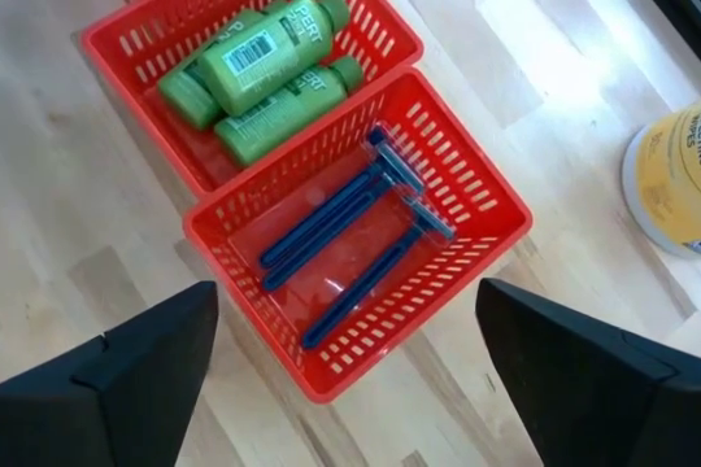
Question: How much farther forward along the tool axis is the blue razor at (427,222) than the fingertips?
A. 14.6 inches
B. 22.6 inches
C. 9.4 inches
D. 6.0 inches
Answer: D

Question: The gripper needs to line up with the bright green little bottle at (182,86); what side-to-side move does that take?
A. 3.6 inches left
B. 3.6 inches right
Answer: A

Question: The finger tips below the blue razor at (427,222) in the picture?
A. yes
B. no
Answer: A

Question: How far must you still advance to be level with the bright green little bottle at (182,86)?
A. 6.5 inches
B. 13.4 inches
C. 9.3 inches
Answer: A

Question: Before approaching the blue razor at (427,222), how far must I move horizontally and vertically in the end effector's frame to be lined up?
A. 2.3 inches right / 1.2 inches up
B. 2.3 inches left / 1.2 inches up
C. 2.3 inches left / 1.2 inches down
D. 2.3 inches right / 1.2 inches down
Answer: D

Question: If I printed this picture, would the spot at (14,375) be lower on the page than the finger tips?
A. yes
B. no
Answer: A

